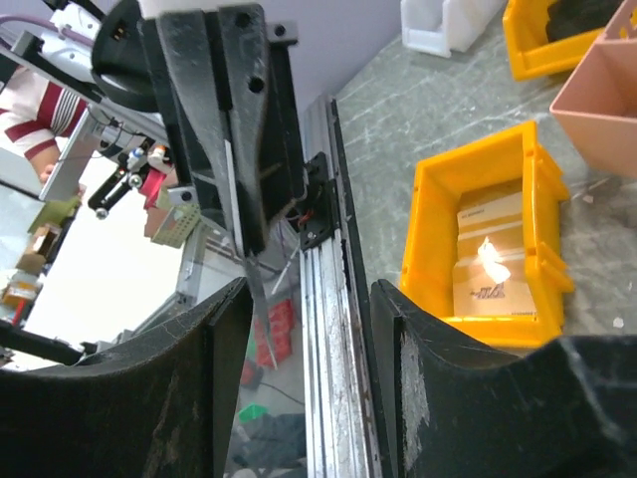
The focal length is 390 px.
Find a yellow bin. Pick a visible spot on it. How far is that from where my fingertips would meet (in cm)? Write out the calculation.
Where the fingertips would meet: pixel (317, 280), depth ≈ 14.9 cm
Yellow bin: pixel (510, 154), depth ≈ 35.2 cm
Forward = object depth - fingertip depth = 35.2 - 14.9 = 20.3 cm
Right of the fingertips ≈ 17.0 cm
Down from the fingertips ≈ -9.0 cm
Distance = √(forward² + right² + down²) = √(20.3² + 17.0² + (-9.0)²) = 28.0 cm
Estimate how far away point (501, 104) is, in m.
0.465
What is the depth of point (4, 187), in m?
2.716
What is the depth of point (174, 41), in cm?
18.0
